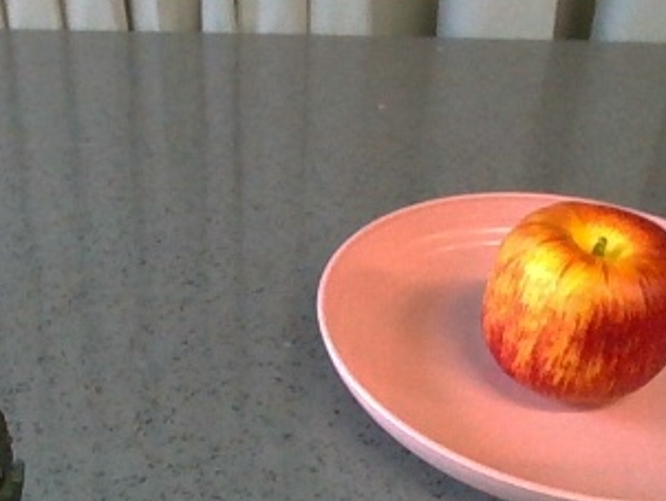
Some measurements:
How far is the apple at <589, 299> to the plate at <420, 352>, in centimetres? 8.2
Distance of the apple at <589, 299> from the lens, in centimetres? 29.6
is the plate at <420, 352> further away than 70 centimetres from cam no
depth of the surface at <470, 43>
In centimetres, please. 72.6
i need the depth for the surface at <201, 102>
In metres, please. 0.593
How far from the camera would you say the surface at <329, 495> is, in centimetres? 29.3
